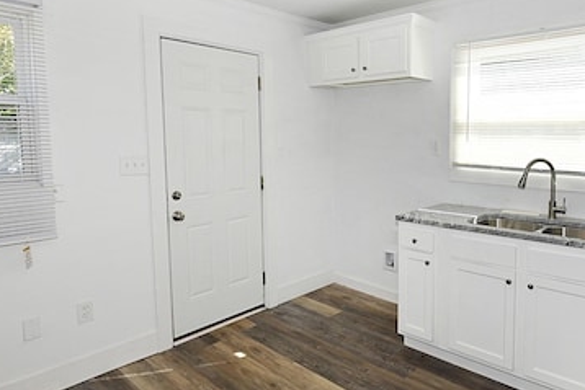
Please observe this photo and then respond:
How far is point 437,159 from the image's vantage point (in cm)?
321

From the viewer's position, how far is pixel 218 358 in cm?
302

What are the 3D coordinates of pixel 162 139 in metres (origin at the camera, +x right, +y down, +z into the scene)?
(-0.82, -0.38, 3.04)

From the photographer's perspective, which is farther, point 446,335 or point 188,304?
point 188,304

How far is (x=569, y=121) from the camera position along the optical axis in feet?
8.00

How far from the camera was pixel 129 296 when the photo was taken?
3.02 m

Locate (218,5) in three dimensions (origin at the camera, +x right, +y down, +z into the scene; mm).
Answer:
(-505, -1367, 3178)

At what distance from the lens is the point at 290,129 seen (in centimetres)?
372

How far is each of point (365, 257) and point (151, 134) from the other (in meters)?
2.03

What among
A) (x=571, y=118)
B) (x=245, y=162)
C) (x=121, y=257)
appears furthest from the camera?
(x=245, y=162)

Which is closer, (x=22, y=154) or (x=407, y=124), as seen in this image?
(x=22, y=154)

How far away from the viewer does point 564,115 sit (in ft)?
8.06

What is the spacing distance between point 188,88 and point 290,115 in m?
0.90

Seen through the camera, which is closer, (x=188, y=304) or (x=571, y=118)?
(x=571, y=118)

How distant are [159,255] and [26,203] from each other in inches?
32.2

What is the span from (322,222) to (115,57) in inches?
84.3

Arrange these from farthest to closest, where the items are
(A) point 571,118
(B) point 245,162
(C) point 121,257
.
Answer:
(B) point 245,162 > (C) point 121,257 > (A) point 571,118

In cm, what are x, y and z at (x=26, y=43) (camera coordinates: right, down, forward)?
(-135, -81, 252)

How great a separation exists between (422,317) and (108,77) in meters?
2.43

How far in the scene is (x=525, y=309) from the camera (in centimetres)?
223

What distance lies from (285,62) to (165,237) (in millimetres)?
1653

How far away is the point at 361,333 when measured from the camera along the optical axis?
3170mm

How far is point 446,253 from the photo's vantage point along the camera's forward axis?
257 cm
